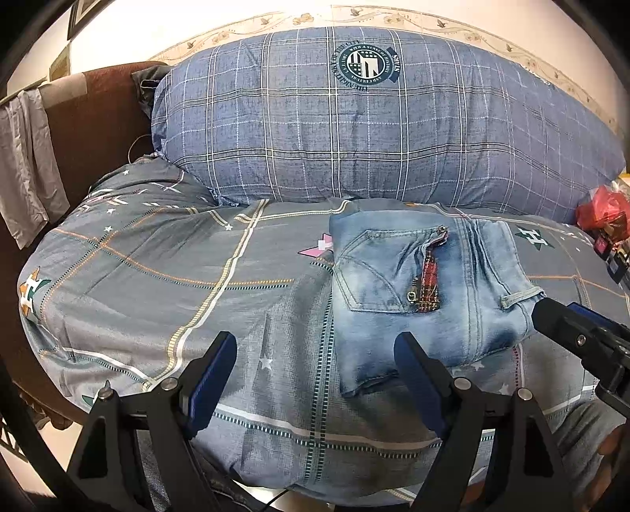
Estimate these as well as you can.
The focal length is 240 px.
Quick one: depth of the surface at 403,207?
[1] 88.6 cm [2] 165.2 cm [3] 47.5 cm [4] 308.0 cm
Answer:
[3] 47.5 cm
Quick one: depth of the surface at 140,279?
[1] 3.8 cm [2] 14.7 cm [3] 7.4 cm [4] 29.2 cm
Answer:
[4] 29.2 cm
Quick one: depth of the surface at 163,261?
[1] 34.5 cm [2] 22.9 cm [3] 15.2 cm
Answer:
[1] 34.5 cm
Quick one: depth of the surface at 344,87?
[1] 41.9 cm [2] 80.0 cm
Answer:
[1] 41.9 cm
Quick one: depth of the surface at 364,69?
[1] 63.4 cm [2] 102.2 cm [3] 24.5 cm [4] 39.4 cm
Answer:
[4] 39.4 cm
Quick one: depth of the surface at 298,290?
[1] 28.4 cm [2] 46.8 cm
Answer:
[1] 28.4 cm
